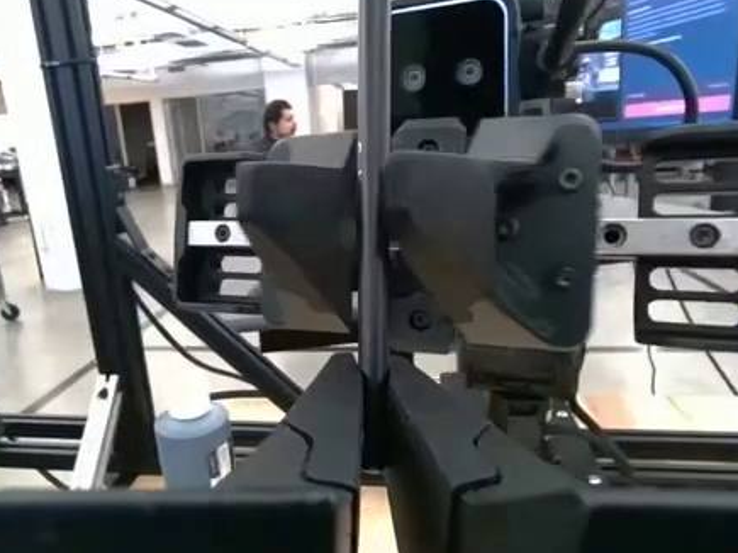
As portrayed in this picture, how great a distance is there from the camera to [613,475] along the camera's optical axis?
0.483 m

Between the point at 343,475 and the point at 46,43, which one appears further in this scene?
the point at 46,43

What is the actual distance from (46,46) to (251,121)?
178.59 inches

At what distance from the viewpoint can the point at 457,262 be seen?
0.354 feet

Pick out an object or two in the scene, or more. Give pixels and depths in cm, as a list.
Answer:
- thin dark paintbrush [372, 165]: 9.3 cm

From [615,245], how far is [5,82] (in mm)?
4404

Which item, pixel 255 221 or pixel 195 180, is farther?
pixel 195 180

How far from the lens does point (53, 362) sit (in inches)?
112.01

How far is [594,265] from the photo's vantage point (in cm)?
13.9

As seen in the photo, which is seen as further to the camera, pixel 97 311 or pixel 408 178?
pixel 97 311

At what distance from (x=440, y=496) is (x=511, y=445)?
1.2 centimetres

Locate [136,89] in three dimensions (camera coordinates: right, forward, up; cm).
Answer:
(-204.7, 469.7, 165.2)

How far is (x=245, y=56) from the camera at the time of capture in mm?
4751

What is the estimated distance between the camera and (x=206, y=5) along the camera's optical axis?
182.44 inches

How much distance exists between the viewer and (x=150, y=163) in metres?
4.674

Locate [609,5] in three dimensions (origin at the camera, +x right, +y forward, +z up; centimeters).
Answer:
(32.4, 78.2, 36.7)

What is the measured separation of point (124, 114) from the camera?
457.6 centimetres

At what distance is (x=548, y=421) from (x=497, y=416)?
53mm
